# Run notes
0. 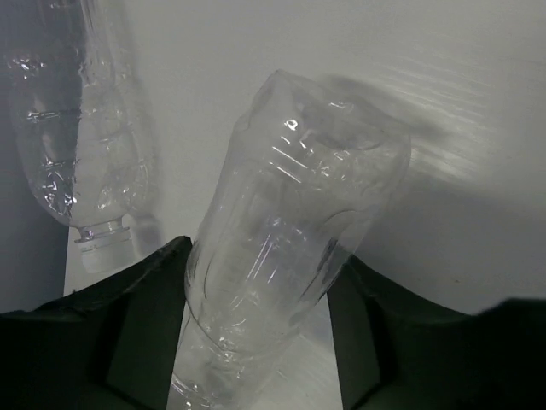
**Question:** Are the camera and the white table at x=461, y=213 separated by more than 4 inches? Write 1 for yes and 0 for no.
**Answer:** 1

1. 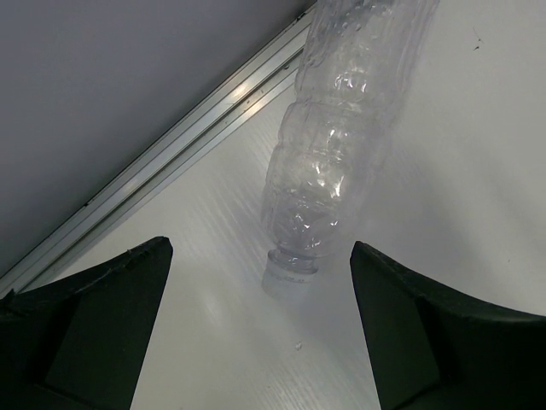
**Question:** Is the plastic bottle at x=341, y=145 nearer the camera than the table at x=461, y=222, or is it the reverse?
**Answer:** plastic bottle

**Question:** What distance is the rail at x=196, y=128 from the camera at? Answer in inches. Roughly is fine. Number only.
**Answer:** 10

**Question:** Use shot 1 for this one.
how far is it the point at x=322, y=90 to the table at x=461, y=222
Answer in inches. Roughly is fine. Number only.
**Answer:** 5

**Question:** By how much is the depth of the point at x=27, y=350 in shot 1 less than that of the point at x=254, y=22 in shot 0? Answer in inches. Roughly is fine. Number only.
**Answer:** 4

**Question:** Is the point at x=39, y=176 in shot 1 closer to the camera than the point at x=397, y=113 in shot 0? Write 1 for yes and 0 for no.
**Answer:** 0

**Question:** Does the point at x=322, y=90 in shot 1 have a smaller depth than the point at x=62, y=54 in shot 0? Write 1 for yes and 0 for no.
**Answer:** 1

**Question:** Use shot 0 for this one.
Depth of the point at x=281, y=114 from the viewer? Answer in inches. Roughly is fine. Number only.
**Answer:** 5

